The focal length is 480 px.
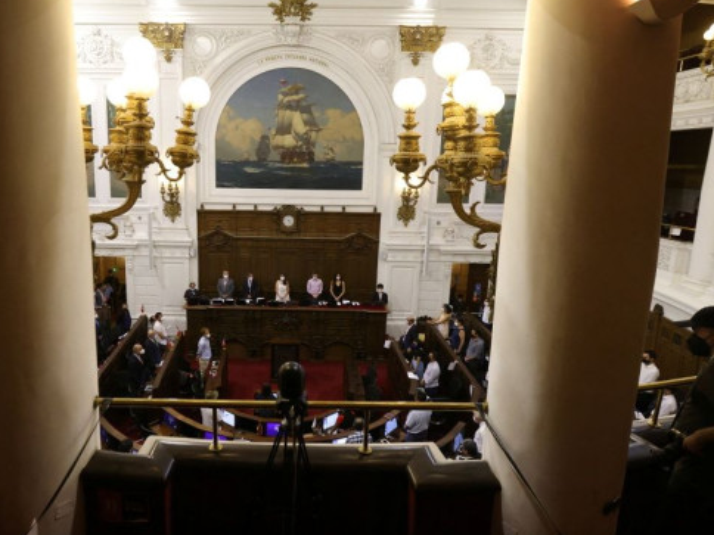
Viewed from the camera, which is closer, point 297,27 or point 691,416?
point 691,416

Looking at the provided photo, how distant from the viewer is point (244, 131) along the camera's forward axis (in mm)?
11402

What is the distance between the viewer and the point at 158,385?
729 cm

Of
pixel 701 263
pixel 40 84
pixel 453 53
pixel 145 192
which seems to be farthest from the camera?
pixel 145 192

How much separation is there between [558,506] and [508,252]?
1.23m

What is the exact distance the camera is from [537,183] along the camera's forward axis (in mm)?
2421

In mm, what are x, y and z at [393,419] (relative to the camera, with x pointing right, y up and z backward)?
(451, -2106, -6928)

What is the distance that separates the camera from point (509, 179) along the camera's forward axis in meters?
2.63

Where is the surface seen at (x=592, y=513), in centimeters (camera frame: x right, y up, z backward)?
(107, -114, -248)

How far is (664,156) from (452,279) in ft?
38.0

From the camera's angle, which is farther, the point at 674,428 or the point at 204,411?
the point at 204,411

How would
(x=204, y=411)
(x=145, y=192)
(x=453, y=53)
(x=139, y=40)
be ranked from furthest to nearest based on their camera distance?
(x=145, y=192)
(x=204, y=411)
(x=453, y=53)
(x=139, y=40)

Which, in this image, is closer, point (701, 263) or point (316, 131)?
point (701, 263)

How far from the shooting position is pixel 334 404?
9.64 feet

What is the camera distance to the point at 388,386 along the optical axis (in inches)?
403

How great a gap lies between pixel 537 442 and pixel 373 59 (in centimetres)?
1058

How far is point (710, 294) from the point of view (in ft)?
30.2

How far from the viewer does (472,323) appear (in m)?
9.91

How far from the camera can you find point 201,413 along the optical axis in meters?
6.45

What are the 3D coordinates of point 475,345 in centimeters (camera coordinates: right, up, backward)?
(203, -136, -895)

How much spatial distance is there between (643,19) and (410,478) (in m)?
2.46

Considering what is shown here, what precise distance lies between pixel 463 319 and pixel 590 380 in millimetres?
8272

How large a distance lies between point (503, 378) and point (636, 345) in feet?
2.16
